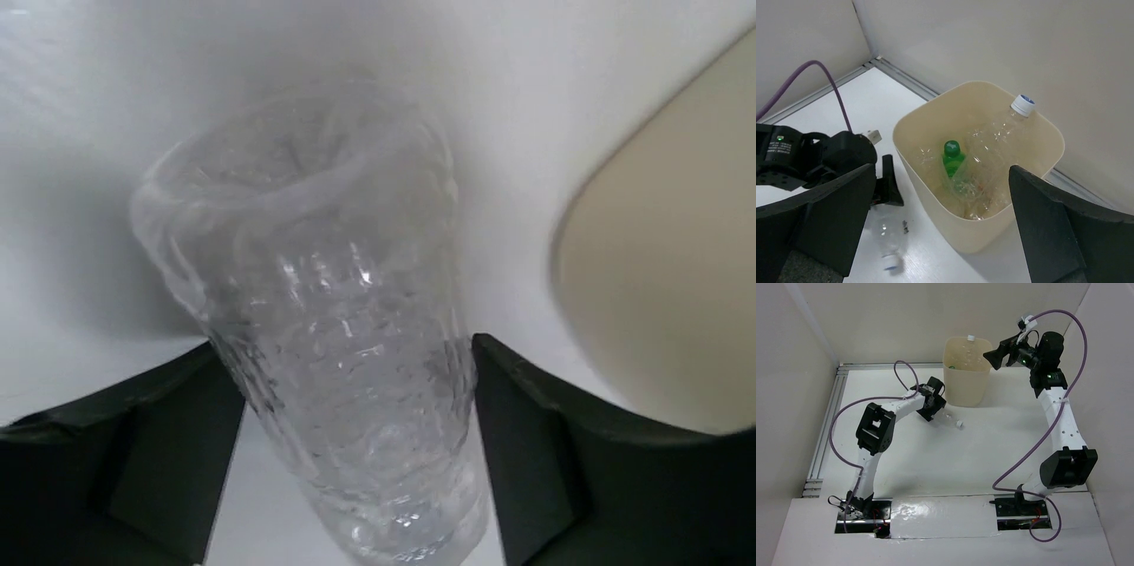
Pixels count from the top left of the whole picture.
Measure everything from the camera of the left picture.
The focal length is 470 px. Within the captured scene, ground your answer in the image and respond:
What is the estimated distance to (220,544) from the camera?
20.0 cm

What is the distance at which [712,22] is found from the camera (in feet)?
0.49

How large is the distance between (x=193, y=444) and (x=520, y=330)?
13.7 cm

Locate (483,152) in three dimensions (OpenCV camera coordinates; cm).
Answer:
(3.3, -4.2, 14.5)

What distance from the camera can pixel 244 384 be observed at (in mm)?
129

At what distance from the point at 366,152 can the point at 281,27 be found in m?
0.04

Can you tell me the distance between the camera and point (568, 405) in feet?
0.28

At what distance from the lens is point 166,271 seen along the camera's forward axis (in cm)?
12.1

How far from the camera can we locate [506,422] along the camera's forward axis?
0.343 ft

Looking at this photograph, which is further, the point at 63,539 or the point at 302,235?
the point at 302,235

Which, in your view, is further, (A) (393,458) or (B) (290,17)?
(A) (393,458)

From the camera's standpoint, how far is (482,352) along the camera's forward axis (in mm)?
130

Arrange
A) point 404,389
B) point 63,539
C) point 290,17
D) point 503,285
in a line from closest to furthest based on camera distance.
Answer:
point 63,539
point 290,17
point 404,389
point 503,285

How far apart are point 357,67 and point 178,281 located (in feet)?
0.23

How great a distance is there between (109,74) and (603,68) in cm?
14.0

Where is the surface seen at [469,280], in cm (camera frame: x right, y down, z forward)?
(3.3, -0.3, 17.0)

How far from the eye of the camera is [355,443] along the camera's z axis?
13.6 cm
